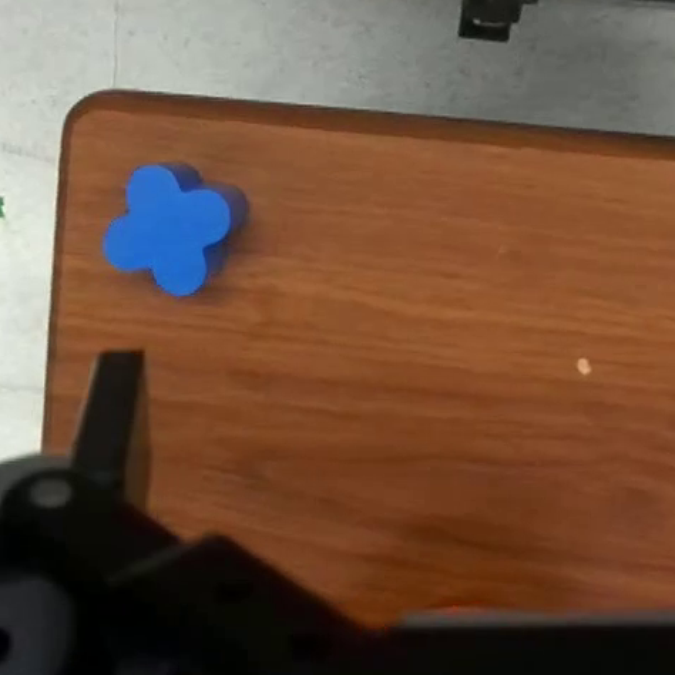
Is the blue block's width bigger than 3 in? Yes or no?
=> No
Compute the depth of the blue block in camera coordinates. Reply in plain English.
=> Around 13.4 in.
